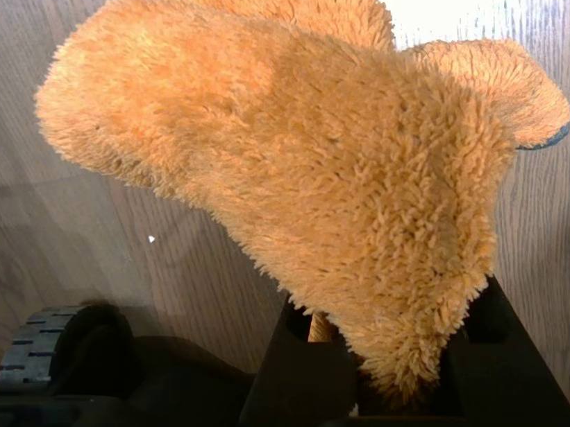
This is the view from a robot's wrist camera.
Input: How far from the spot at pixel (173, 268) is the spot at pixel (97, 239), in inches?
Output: About 3.2 inches.
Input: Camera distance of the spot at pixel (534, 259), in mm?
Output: About 448 millimetres.
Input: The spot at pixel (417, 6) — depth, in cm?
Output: About 36.9 centimetres.
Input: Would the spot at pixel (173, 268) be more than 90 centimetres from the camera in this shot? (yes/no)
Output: No.
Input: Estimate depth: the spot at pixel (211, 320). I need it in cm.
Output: About 52.6 centimetres.
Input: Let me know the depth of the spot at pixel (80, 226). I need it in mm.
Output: About 497 millimetres.
